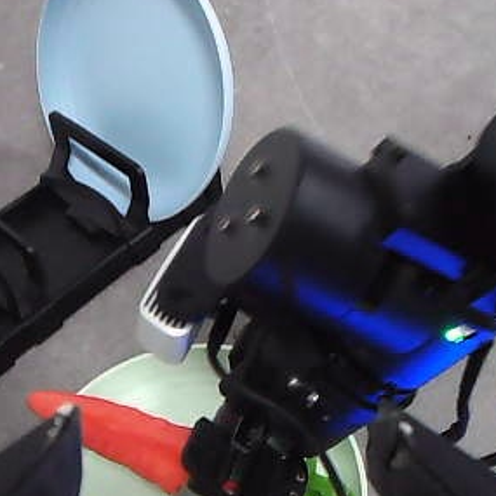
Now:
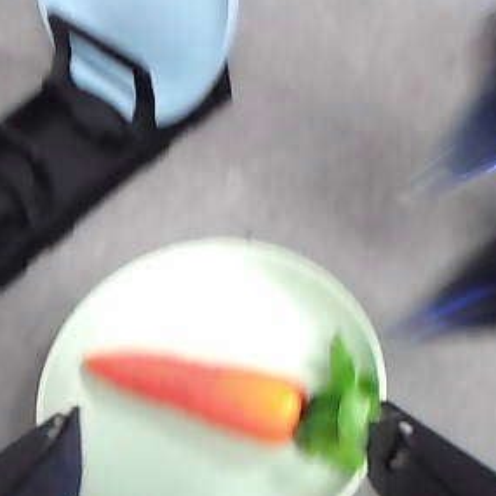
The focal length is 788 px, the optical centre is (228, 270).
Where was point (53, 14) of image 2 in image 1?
[54, 115]
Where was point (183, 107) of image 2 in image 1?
[177, 205]
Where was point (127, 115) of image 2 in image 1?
[122, 213]
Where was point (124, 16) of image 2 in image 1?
[122, 120]
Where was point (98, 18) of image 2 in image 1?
[97, 120]
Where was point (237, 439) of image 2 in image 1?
out of view
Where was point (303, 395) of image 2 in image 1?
out of view
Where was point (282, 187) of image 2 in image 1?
hidden
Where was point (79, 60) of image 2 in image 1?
[77, 159]
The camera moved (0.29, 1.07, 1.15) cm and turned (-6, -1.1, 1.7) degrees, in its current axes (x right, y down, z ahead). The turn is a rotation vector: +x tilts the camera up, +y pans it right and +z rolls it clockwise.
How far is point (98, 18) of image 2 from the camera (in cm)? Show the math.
Same point in image 1: (97, 120)
Lens distortion: small
Corrected for the turn = (97, 120) rotated by (6, 1.1, -1.7) degrees = (104, 37)
Shift in y = 37 - 18 = 19 px
Pixels from centre = 37 - 270 = -233 px
Depth = (focal length × move down - pixels from centre × move ahead) / shift = (788 × 1.07 - (-233) × 1.15) / 19 = (843.16 - (-267.95)) / 19 = 1111.11 / 19 = 58.5 cm
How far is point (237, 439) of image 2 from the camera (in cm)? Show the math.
Same point in image 1: out of view, so can't triangulate
Depth ≈ 45.1 cm
